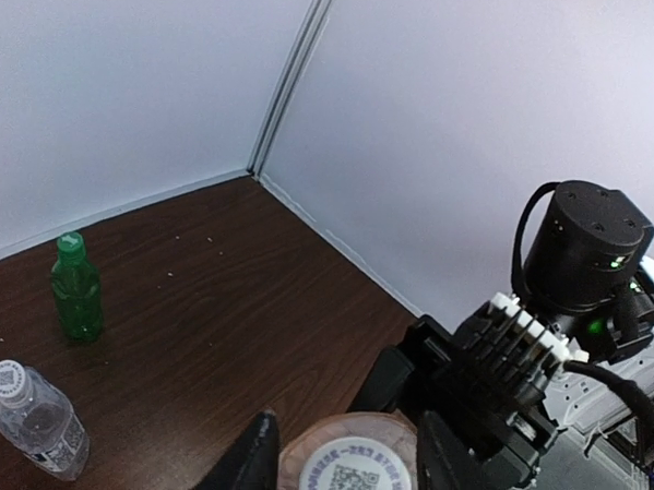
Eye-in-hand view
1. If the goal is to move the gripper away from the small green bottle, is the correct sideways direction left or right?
Right.
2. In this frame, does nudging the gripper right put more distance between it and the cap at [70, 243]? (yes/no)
Yes.
